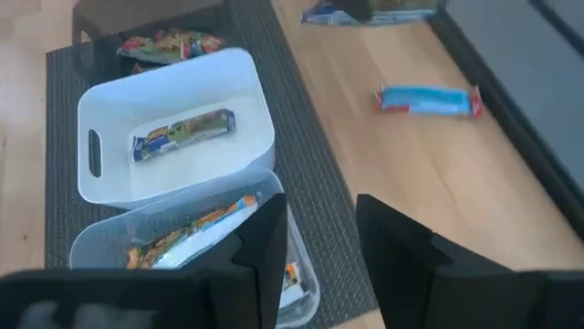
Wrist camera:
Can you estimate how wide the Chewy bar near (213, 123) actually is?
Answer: roughly 0.030 meters
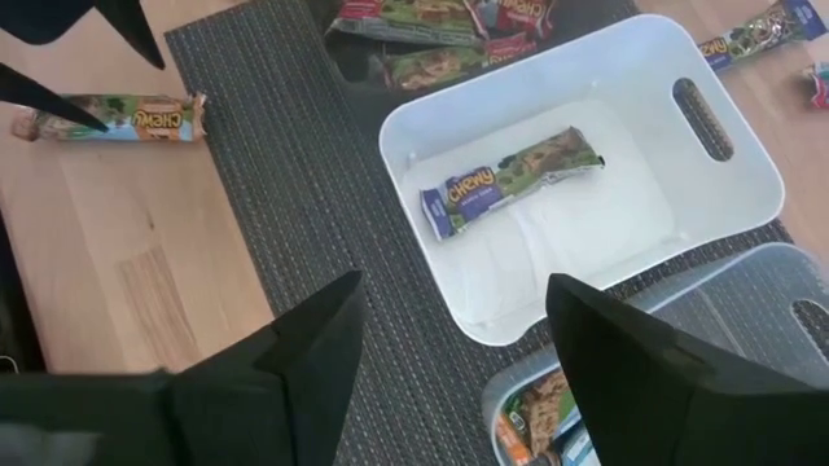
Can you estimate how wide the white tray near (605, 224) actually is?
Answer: roughly 0.202 meters
